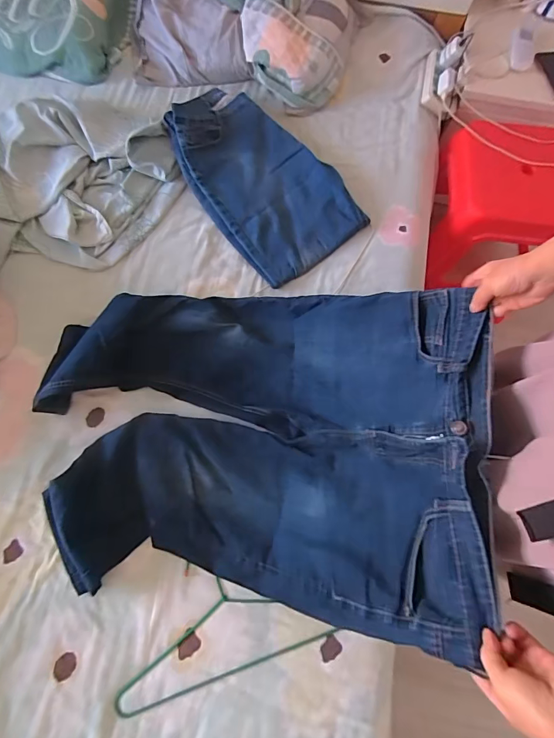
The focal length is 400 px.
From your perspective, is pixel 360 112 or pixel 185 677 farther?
pixel 360 112

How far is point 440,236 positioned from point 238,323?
603mm

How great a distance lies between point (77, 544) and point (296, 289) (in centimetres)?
61.0

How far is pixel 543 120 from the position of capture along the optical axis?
3.128ft

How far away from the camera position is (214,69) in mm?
918

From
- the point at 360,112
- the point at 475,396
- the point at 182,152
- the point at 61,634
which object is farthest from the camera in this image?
the point at 360,112

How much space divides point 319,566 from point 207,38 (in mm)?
1166

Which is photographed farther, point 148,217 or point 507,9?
point 507,9

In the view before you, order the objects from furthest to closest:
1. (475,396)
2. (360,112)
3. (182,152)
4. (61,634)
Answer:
(360,112) → (182,152) → (61,634) → (475,396)

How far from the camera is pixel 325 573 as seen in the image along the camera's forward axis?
25.91 inches

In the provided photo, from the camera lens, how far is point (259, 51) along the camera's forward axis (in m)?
0.85

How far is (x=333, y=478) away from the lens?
72.0cm

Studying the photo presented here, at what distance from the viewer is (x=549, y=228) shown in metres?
0.88

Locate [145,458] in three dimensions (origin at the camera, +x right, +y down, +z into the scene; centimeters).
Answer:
(-24.5, 15.3, 76.2)

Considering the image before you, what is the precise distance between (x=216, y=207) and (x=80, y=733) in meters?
0.95

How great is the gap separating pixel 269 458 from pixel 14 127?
2.993 feet

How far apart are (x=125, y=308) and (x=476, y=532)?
675 millimetres

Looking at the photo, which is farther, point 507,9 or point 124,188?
point 507,9

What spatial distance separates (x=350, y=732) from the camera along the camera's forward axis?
72.4 cm

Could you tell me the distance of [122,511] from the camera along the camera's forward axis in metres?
0.73

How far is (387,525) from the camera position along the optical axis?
638 mm

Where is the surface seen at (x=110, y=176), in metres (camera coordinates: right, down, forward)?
(-0.390, -0.457, 0.858)

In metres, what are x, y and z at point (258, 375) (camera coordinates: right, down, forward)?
(-0.039, 0.002, 0.811)
